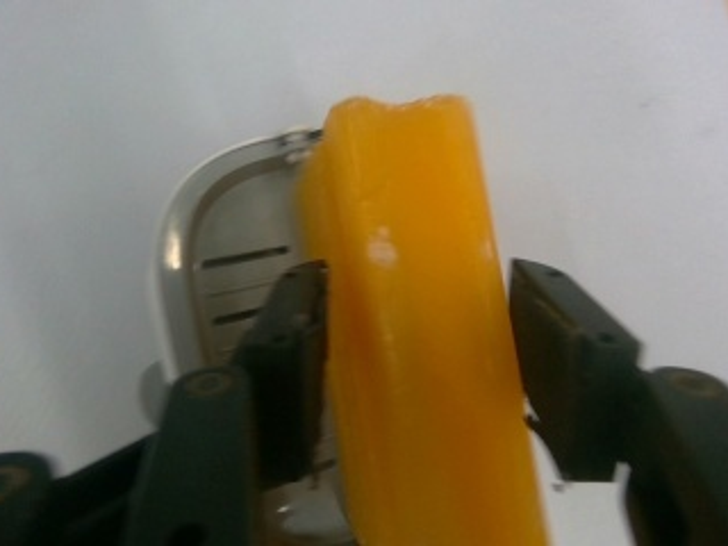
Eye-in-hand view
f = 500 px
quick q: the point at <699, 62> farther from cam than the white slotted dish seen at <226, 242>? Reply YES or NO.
YES

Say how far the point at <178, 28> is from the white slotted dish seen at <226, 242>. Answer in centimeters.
9.6

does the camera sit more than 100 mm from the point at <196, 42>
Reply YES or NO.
YES

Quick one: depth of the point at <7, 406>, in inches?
6.7

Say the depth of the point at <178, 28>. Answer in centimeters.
18.1

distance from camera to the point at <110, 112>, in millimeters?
177

